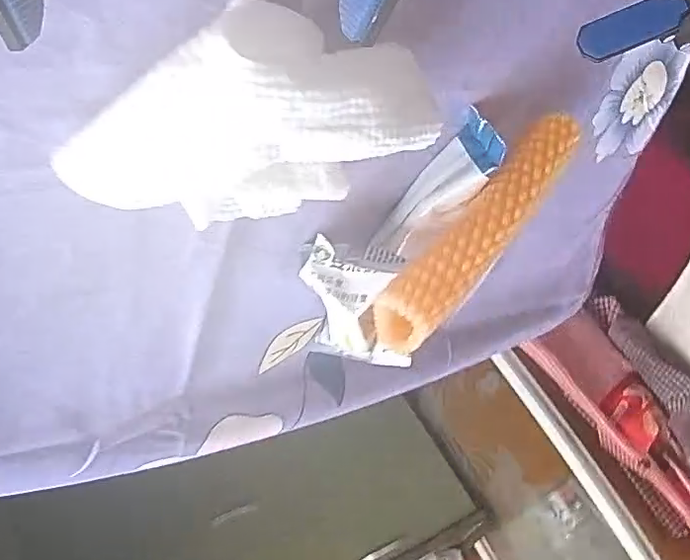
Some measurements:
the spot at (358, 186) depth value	29.5 cm
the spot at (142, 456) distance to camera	34.3 cm
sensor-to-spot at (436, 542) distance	165.6 cm
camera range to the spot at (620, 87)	37.8 cm
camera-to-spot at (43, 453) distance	30.0 cm
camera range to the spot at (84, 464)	32.0 cm
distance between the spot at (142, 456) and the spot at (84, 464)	3.6 cm
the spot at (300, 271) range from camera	32.1 cm
